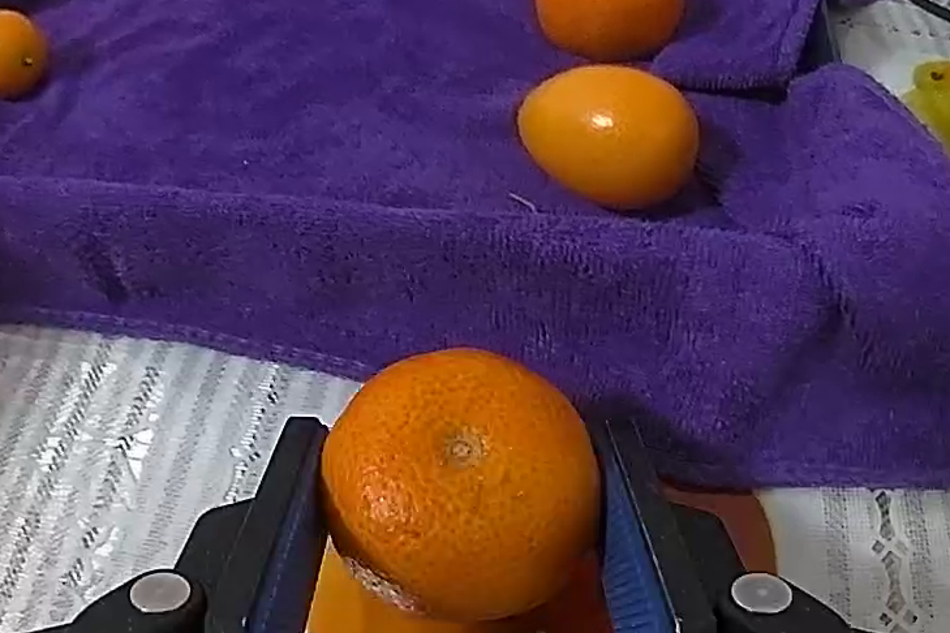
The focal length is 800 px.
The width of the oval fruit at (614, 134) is 4.1 centimeters.
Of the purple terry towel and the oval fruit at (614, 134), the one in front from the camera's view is the oval fruit.
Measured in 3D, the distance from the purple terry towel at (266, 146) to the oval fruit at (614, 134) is 9.9 centimeters.
